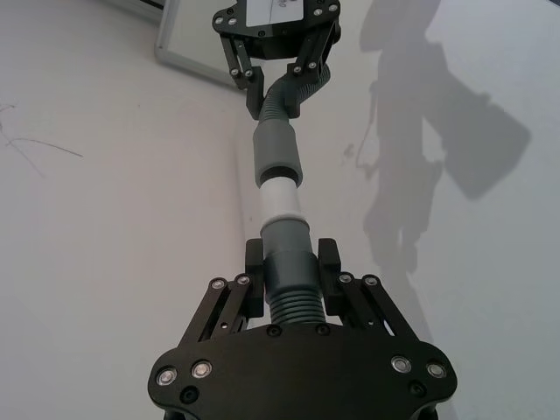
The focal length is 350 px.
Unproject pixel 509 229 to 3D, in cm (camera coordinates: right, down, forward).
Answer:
(14.8, 1.2, 21.9)

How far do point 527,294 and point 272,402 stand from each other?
0.181 m

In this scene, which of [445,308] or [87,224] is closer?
[445,308]

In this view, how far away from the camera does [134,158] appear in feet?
2.126

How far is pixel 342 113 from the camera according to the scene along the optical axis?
1.533 feet

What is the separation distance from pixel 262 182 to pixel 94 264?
0.405m

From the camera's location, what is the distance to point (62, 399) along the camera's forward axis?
1.258 feet

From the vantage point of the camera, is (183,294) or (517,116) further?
(183,294)

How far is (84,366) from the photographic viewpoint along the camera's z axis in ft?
1.349

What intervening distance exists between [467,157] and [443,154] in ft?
0.082

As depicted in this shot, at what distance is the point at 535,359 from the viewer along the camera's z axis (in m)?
0.181

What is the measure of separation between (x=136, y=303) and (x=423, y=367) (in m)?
0.465

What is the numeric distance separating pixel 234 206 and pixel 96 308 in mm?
330

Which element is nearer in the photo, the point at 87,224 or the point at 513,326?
the point at 513,326

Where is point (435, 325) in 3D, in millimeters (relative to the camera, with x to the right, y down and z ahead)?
(107, 78, 235)

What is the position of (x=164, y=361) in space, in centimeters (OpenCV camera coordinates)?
(-3.3, 4.4, 9.9)

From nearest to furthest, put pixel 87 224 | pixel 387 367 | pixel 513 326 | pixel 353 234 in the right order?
pixel 387 367 → pixel 513 326 → pixel 353 234 → pixel 87 224

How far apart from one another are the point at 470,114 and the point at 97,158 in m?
0.577

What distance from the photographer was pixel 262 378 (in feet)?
0.304

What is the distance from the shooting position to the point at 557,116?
222mm

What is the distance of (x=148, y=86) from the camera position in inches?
31.07

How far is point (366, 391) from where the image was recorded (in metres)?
0.088

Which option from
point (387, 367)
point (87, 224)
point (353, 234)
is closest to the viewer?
point (387, 367)
